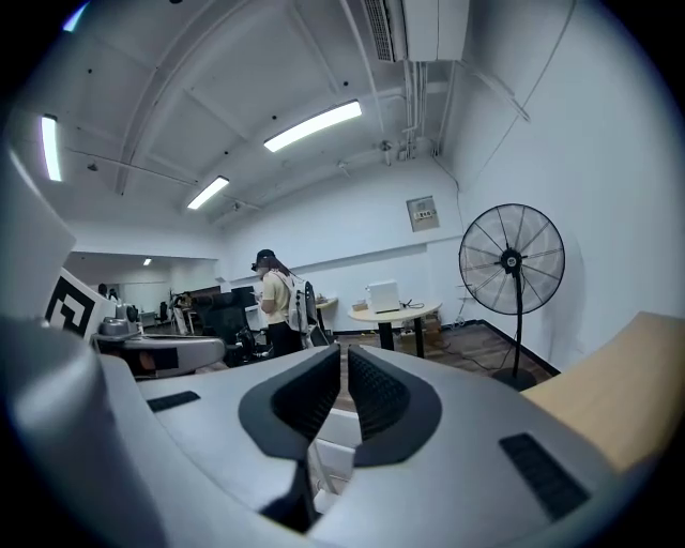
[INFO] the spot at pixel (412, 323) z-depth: 2.42 m.
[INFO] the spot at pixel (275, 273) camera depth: 1.37 m.
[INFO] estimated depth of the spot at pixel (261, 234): 3.75 m.
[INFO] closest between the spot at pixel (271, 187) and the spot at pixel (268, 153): The spot at pixel (268, 153).
